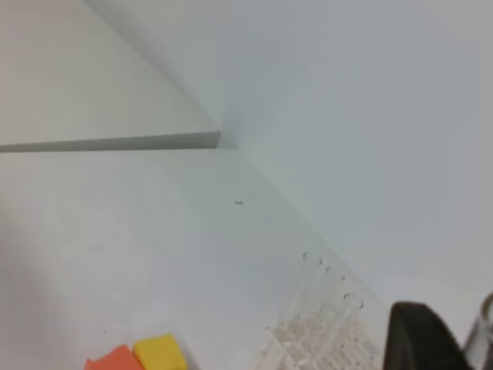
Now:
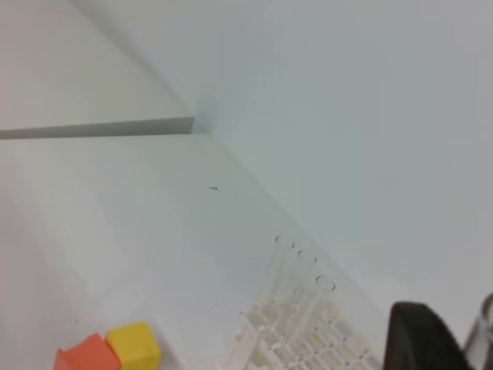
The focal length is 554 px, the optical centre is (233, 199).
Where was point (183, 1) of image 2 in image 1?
[212, 18]
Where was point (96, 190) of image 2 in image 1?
[124, 202]
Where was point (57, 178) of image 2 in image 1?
[86, 190]
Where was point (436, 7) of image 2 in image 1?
[467, 27]
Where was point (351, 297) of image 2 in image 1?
[376, 315]
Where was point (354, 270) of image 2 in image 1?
[379, 288]
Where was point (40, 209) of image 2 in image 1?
[70, 220]
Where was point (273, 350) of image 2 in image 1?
[299, 366]
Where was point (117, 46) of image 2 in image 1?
[145, 61]
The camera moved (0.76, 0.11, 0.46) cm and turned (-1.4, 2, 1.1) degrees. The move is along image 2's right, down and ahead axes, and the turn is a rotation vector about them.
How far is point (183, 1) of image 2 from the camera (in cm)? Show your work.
Same point in image 1: (212, 18)
Lens distortion: small
Without the rotation = (212, 18) rotated by (1.4, -2, -1.1) degrees = (189, 3)
Parallax in x = 189 - 183 = 6 px, too small to triangulate
Depth ~ 86.8 cm
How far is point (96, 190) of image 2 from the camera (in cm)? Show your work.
Same point in image 1: (124, 202)
Lens distortion: small
Without the rotation = (124, 202) rotated by (1.4, -2, -1.1) degrees = (104, 191)
Parallax in x = 104 - 96 = 8 px, too small to triangulate
Depth ~ 64.8 cm
